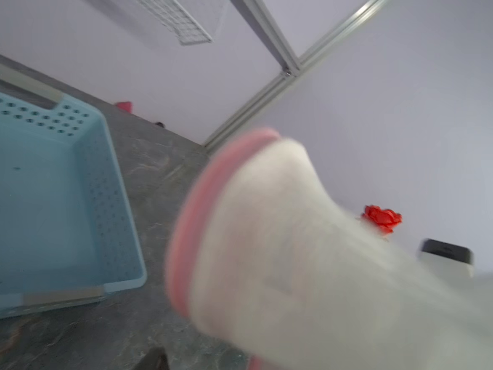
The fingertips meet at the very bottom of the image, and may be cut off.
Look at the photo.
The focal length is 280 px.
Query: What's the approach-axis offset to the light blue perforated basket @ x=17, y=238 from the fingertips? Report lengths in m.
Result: 0.232m
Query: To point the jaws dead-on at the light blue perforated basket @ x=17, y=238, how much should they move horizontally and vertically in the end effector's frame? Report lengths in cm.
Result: left by 29.5cm, down by 11.0cm
